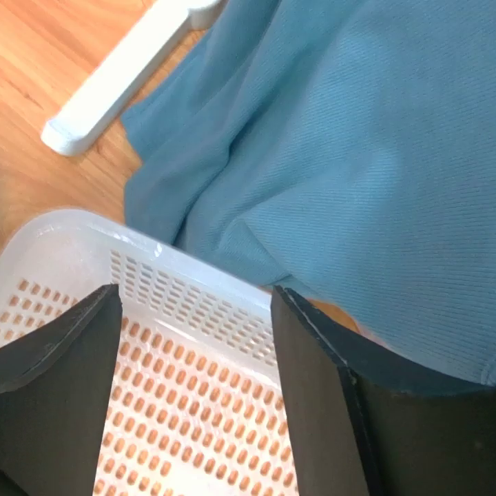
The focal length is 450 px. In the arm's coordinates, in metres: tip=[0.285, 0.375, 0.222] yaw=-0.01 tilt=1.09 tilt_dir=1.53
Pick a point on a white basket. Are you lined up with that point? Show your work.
White basket: pixel (194, 441)
Where the gripper would land if lowered vertically: (182, 321)
Error right in the image ≈ 0.010 m
Error up in the image ≈ -0.087 m
Image right, in the arm's axes = (cos(yaw), sin(yaw)) = (cos(-0.01), sin(-0.01)) = (1.000, -0.010)
Image up, in the arm's axes = (-sin(yaw), cos(yaw)) = (0.010, 1.000)
Move = error right × image right + error up × image up = 0.010 × (1.000, -0.010) + (-0.087) × (0.010, 1.000) = (0.009, -0.087) m
Target = tip + move = (0.285, 0.375) + (0.009, -0.087) = (0.294, 0.288) m
Length of the move = √(0.009² + (-0.087)²) = 0.087 m
Lined up (within 0.02 m)? 0.087 ≥ 0.02, so no
